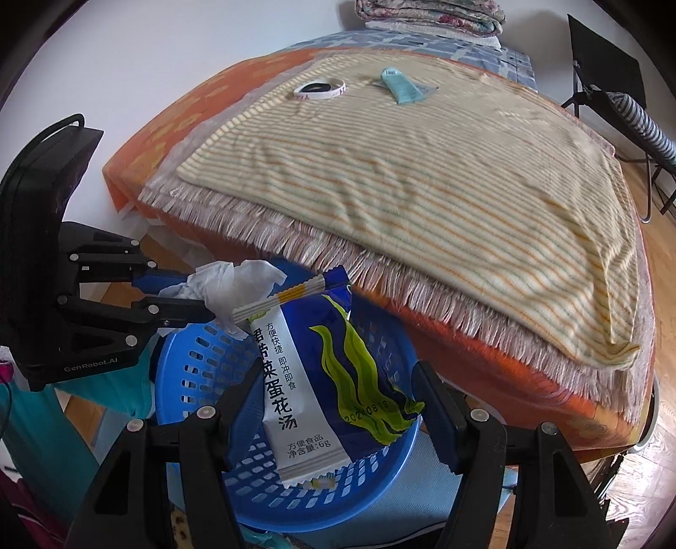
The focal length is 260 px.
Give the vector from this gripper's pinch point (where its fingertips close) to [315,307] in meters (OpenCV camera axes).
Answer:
(-0.012, -0.030, -0.011)

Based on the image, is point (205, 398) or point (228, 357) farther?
point (228, 357)

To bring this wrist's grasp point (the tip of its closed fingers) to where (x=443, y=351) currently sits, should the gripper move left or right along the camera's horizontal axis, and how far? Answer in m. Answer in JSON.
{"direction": "right", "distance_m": 0.071}

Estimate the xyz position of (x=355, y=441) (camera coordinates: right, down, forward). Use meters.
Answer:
(0.006, 0.058, 0.090)

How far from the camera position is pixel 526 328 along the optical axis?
0.141m

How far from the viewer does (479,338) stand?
0.476 ft

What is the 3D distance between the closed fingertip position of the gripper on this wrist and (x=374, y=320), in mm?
107

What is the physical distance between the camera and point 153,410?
35.3 centimetres

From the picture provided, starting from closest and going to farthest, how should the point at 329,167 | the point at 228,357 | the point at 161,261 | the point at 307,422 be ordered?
the point at 307,422 < the point at 329,167 < the point at 228,357 < the point at 161,261

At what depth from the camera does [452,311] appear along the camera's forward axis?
153mm

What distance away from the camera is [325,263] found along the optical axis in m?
0.178

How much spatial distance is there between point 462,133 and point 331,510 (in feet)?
1.234

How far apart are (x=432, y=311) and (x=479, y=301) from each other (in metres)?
0.033

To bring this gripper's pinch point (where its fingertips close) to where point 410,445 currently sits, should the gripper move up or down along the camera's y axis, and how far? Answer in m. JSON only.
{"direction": "down", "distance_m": 0.074}

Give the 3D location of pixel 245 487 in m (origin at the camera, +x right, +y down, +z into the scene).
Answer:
(-0.097, 0.198, 0.199)

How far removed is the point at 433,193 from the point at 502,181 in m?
0.076

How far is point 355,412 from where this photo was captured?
3.90 inches

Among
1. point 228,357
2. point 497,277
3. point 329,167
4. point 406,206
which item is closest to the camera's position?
point 497,277

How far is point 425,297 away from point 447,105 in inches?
10.62

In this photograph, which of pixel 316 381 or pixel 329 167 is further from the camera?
pixel 329 167

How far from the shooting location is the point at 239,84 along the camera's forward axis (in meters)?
0.427

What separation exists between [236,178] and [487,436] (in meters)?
0.270

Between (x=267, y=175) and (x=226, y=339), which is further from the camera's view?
(x=226, y=339)

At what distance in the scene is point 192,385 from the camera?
9.87 inches

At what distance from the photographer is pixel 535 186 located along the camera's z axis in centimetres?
18.1

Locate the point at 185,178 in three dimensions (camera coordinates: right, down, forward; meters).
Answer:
(-0.180, -0.135, 0.244)

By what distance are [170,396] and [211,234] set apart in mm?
171
